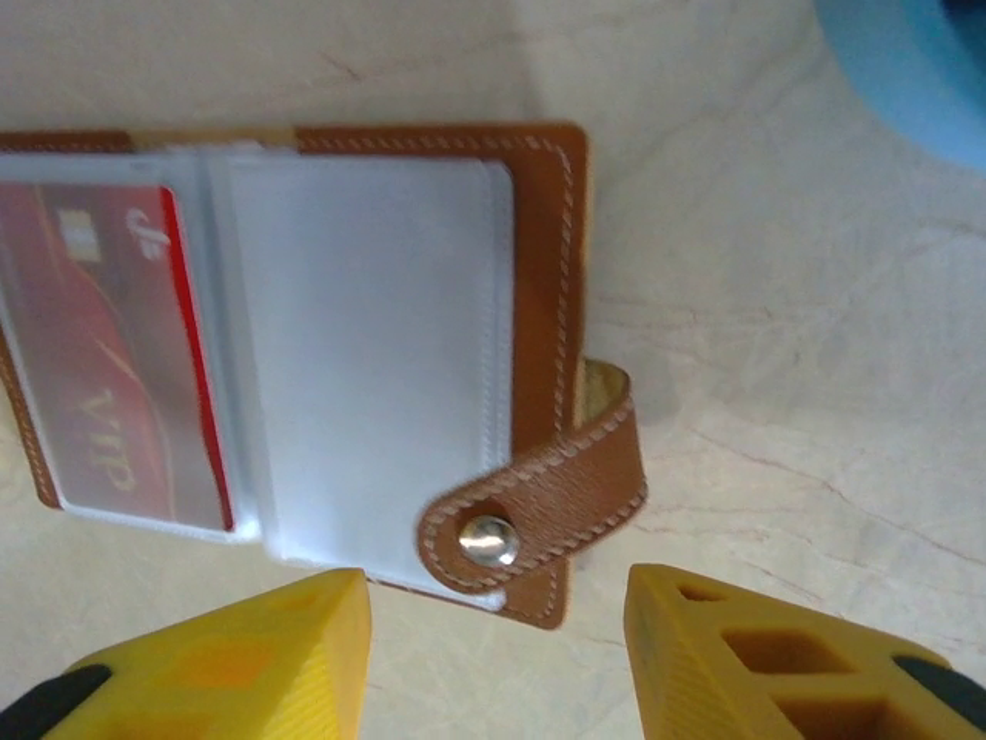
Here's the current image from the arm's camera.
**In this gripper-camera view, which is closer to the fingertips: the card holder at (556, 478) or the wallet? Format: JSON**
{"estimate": "card holder"}

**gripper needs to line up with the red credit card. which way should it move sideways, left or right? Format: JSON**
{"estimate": "left"}

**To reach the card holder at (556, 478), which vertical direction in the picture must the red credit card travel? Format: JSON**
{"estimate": "down"}

